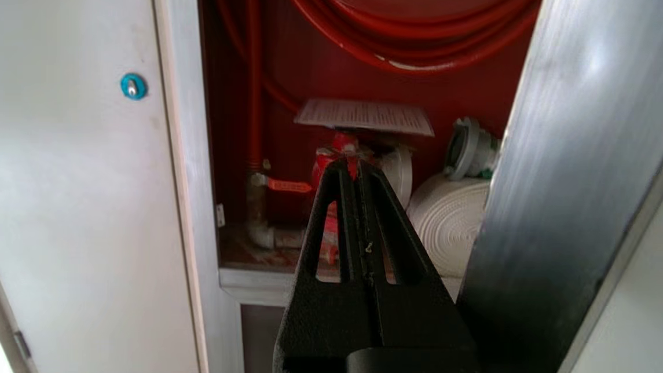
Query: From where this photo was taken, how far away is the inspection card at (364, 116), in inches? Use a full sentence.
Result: The distance from the camera to the inspection card at (364, 116) is 22.5 in.
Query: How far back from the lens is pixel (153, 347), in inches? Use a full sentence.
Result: The camera sees pixel (153, 347) at a depth of 41.9 in.
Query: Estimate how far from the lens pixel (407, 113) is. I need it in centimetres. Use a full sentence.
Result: Pixel (407, 113) appears at a camera distance of 60.0 cm.
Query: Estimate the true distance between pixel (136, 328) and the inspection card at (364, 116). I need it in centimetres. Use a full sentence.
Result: Pixel (136, 328) and the inspection card at (364, 116) sit about 90.1 cm from each other.
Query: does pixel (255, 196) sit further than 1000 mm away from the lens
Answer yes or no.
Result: no
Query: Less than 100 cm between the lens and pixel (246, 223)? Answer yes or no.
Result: yes
